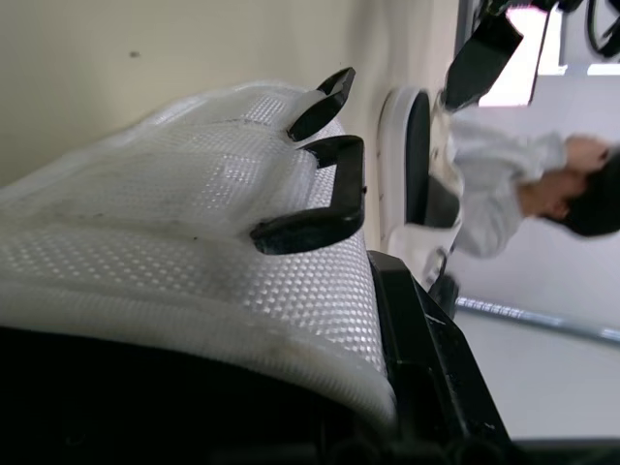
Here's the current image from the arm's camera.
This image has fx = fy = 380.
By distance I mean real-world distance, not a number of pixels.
* **measured distance point x=391, y=239 to point x=140, y=309:** 29.9 cm
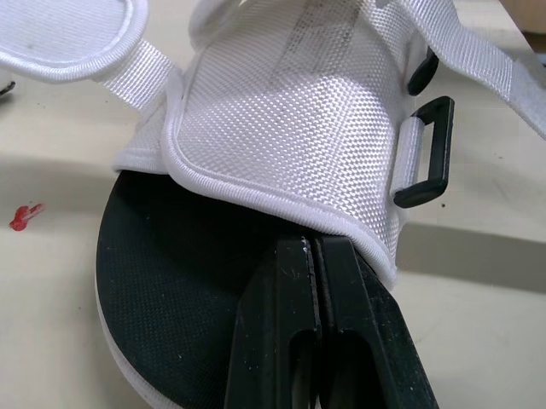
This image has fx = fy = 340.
* **measured distance point x=287, y=198 to point x=251, y=294:** 2.3 cm
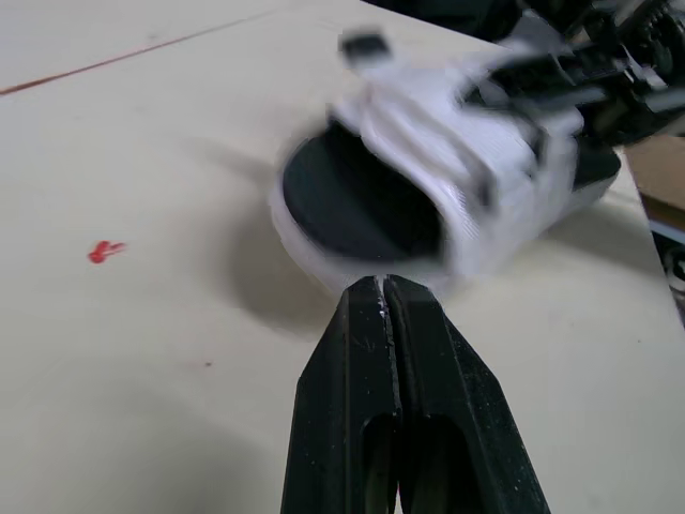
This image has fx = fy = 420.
* **measured distance point x=668, y=112 to point x=191, y=383:** 21.6 cm
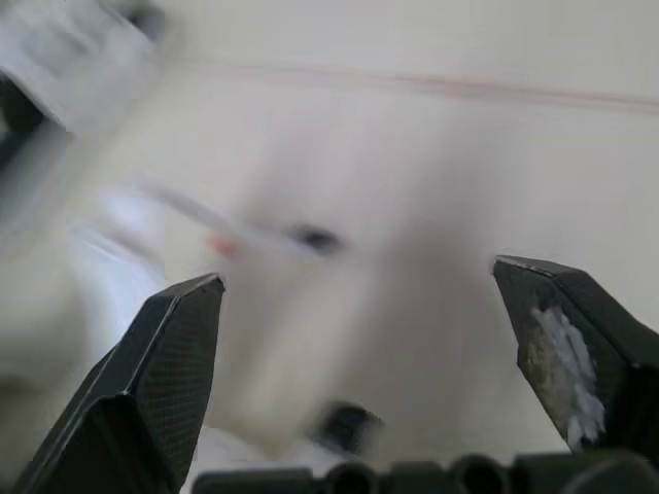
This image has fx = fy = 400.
* **measured distance point x=163, y=357 to point x=57, y=198:** 25.3 cm
